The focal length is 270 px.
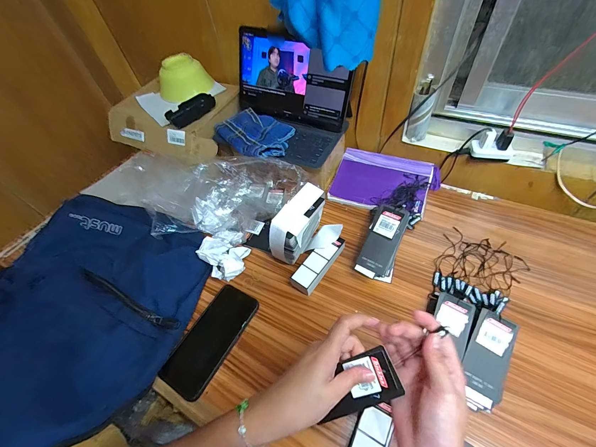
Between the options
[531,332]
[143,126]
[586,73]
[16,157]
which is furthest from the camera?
[16,157]

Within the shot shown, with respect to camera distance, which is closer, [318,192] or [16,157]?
[318,192]

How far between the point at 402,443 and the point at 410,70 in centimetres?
55.3

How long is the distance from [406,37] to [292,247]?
1.348 ft

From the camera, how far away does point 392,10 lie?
44.6 cm

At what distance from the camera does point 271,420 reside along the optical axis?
256mm

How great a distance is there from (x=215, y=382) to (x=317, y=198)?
0.34m

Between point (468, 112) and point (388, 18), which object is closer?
point (388, 18)

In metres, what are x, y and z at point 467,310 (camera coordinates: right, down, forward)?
(0.250, 0.129, 0.401)

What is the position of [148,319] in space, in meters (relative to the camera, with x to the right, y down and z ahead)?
(-0.229, 0.147, 0.415)

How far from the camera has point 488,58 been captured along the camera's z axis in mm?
498

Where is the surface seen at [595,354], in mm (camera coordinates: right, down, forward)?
(428, 189, 391)

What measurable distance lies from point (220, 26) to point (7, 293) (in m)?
0.67

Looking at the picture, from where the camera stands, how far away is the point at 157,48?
2.517 ft

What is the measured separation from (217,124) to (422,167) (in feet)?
1.56

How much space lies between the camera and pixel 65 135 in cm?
100.8

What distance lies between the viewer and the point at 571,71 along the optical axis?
475 millimetres

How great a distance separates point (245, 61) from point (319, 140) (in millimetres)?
242

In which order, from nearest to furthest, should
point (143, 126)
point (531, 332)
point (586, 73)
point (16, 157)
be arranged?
point (531, 332), point (586, 73), point (143, 126), point (16, 157)

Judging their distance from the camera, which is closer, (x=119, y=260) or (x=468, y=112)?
(x=119, y=260)

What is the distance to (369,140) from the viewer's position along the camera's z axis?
64.7cm

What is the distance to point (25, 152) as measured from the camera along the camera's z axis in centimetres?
96.3

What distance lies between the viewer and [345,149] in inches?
26.14
